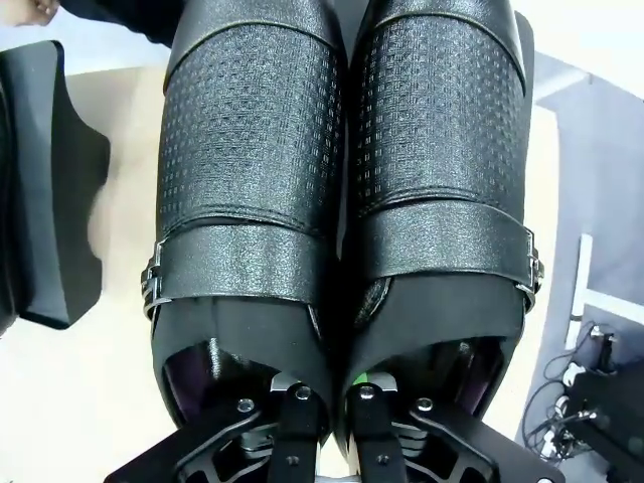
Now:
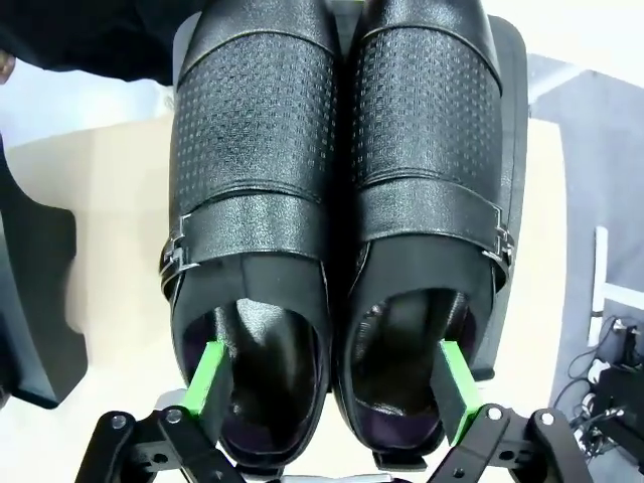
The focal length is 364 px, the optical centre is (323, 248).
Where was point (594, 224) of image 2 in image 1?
[580, 232]
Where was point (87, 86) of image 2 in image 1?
[100, 48]
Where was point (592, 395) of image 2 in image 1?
[565, 398]
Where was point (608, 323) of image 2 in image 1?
[586, 328]
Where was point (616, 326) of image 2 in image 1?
[593, 332]
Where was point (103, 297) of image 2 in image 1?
[128, 224]
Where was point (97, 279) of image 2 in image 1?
[124, 206]
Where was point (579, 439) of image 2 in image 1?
[549, 440]
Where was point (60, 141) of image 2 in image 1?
[103, 76]
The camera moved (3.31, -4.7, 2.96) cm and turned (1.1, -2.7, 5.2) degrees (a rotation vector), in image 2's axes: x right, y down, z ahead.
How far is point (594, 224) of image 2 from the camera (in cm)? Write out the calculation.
Match in image 1: (580, 232)
Lens distortion: too large to triangulate
Depth by eye: about 114.4 cm
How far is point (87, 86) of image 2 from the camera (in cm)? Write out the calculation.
Match in image 1: (100, 48)
Lens distortion: too large to triangulate
Depth by eye: about 106.2 cm
